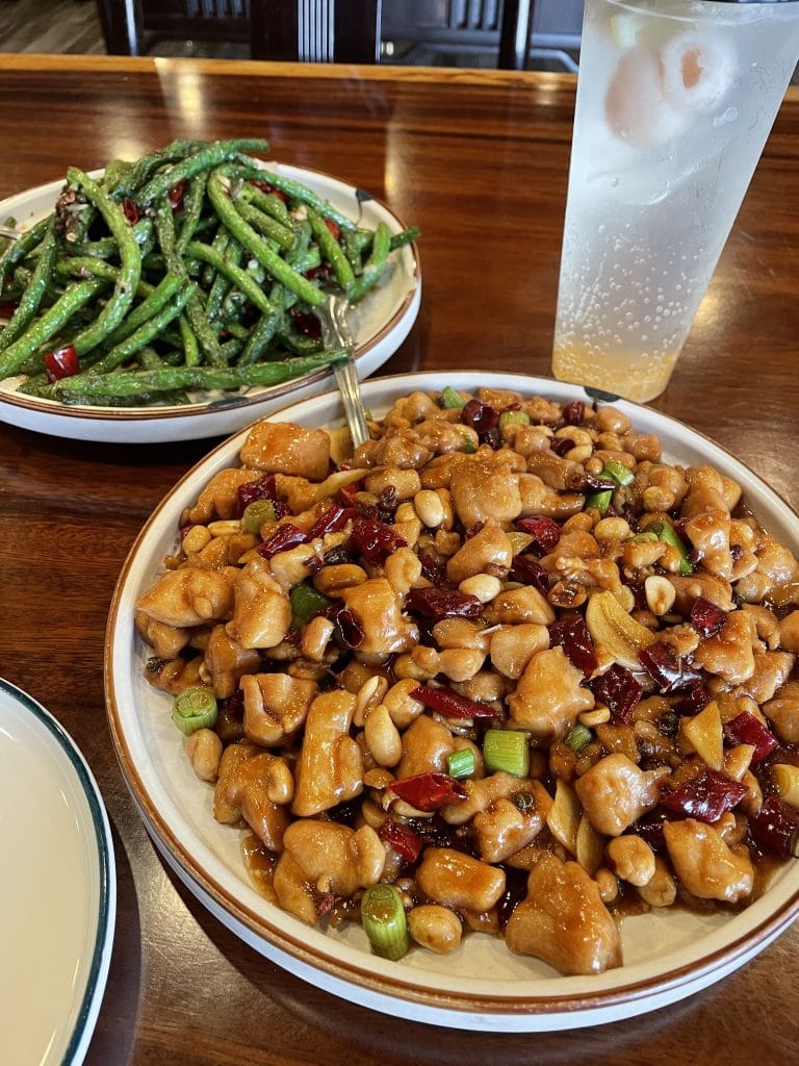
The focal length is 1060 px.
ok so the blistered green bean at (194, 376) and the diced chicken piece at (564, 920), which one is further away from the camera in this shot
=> The blistered green bean, by depth.
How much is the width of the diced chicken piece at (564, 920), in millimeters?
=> My estimate is 33 mm.
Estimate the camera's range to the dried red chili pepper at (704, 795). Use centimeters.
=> Close to 30.2 cm.
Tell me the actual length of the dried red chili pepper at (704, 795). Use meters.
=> It's about 0.026 m long.
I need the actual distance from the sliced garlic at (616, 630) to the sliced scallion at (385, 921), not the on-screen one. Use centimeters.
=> ~11.2 cm
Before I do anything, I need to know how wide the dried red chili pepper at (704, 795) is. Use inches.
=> 0.6 in or so.
